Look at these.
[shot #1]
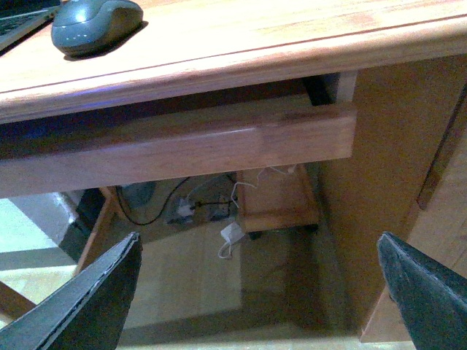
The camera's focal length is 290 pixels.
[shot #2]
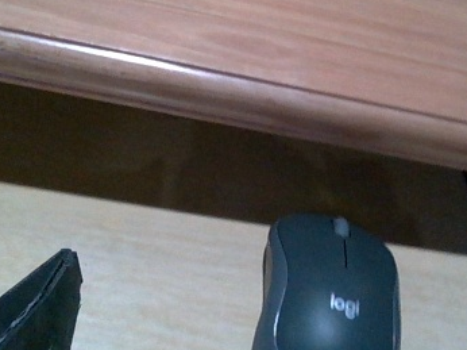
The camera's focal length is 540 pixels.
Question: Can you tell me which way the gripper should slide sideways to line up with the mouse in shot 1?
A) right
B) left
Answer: B) left

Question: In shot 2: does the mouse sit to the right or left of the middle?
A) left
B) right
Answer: B) right

